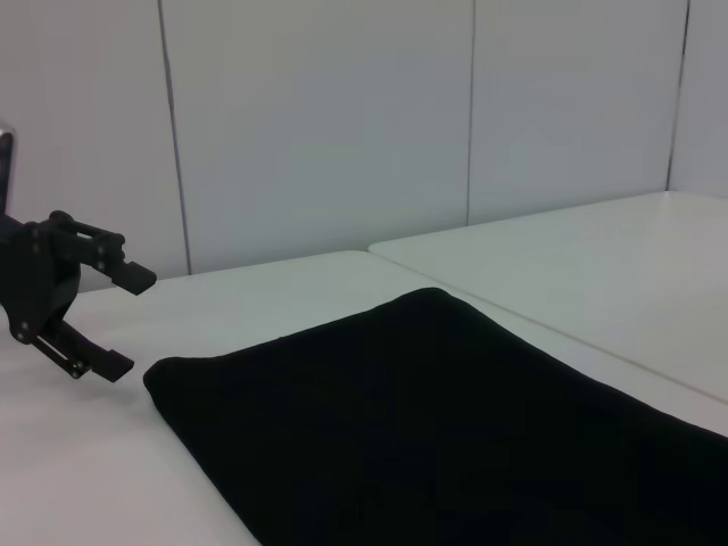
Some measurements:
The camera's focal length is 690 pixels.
[INFO] depth reading for the spot at (42, 375): 51.3 cm.
[INFO] the spot at (493, 141)/the spot at (84, 82) farther from lens: The spot at (493, 141).
[INFO] lens-to-spot at (295, 460) distance: 39.2 cm.
[INFO] camera range to the spot at (453, 165): 91.7 cm.
[INFO] depth at the spot at (73, 490): 37.0 cm.
[INFO] the spot at (353, 330) range from camera: 57.5 cm.
